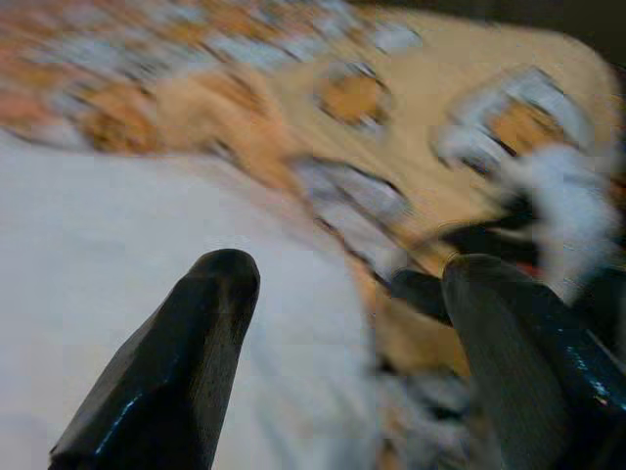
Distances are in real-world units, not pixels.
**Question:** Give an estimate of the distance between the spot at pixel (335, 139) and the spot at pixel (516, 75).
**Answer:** 37.2 centimeters.

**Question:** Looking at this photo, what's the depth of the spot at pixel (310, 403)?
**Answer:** 29.4 centimeters.

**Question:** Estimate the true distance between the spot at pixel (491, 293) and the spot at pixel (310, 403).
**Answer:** 24.4 centimeters.

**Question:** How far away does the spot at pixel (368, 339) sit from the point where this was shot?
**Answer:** 32.8 centimeters.

